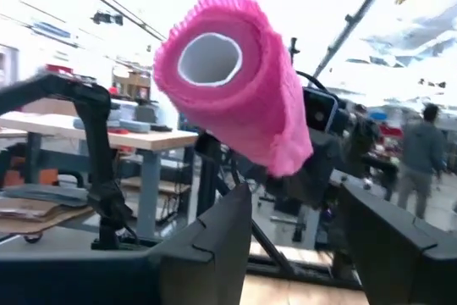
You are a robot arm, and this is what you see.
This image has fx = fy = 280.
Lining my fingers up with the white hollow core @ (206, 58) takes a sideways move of 31 millimeters left.
